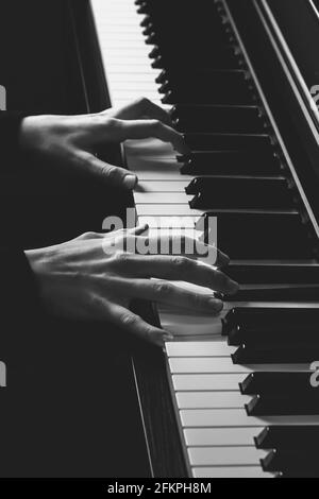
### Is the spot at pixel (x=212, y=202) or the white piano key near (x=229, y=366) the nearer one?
The white piano key near (x=229, y=366) is nearer the lens.

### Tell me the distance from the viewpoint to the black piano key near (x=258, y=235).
Somewhere near 45.5 in.

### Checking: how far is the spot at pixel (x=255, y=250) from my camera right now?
It's 45.0 in away.

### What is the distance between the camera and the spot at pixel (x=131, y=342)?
The depth is 41.9 in.

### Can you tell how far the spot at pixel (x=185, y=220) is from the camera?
I'd estimate 46.5 in.

